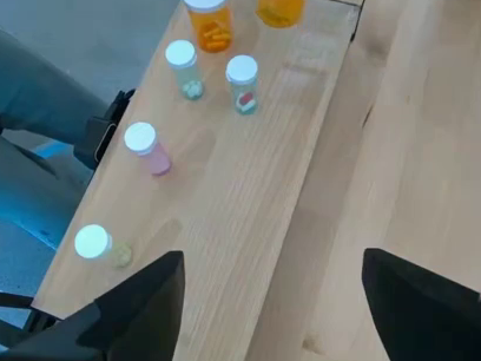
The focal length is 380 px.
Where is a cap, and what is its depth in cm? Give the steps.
Position in the image: (242, 64)
Opposite edges: (226, 70), (257, 70)
Size in pixels = 257 - 226 = 31 px
Actual size ≈ 2.6 cm
Depth = focal length × actual size / size in pixels = 380 × 2.6 / 31 = 31.9 cm
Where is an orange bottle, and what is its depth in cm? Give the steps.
Position in the image: (287, 15)
Opposite edges: (257, 10), (303, 10)
Size in pixels = 303 - 257 = 46 px
Actual size ≈ 3.8 cm
Depth = focal length × actual size / size in pixels = 380 × 3.8 / 46 = 31.4 cm
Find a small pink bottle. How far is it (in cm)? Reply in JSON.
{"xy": [140, 137], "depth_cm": 31.5}
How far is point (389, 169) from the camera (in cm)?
40.3
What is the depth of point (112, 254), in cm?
32.2
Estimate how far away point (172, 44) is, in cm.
34.1
